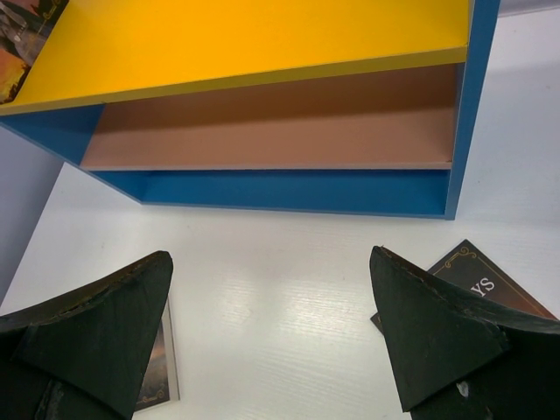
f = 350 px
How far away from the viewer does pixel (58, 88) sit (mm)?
It's 337 millimetres away.
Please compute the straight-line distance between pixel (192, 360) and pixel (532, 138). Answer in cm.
Around 52.2 centimetres, point to point.
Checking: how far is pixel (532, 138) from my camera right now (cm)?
Maybe 41.9 centimetres.
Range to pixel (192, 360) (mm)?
Around 468 millimetres.
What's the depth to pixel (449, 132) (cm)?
The camera is 31.3 centimetres from pixel (449, 132).
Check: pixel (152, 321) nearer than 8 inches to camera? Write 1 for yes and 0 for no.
1
